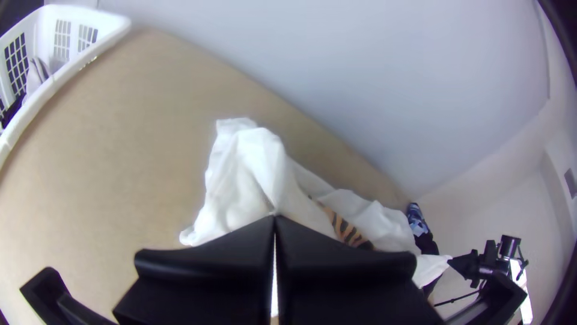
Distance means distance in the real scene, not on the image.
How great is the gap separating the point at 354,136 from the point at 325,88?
0.805 ft

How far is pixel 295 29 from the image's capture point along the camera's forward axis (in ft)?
1.548

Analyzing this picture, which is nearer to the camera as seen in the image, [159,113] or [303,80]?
[159,113]

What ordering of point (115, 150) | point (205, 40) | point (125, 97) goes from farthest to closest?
point (205, 40) > point (125, 97) > point (115, 150)

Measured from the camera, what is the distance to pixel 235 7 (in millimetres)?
434

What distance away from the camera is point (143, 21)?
44.4 cm

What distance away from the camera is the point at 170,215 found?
20.4cm

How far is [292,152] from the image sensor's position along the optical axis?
0.390 metres

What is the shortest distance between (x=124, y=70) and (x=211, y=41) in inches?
13.76

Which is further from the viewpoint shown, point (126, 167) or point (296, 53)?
point (296, 53)

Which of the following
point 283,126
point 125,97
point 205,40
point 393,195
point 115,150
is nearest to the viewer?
point 115,150

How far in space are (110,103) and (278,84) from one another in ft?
1.632

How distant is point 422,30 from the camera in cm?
38.6

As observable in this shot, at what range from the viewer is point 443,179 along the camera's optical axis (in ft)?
2.935

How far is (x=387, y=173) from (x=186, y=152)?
932mm

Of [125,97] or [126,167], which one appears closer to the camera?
[126,167]

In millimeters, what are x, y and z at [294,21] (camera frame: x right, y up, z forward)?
(55, 385, 455)

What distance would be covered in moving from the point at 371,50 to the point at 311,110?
0.935 feet

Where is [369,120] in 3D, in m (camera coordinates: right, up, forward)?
(0.343, 0.164, 0.676)

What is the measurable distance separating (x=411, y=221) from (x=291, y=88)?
0.589 m

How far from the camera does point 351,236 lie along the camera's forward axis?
31.1 cm

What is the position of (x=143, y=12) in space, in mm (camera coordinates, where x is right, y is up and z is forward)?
(-410, 486, 420)

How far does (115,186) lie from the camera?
17.6 centimetres
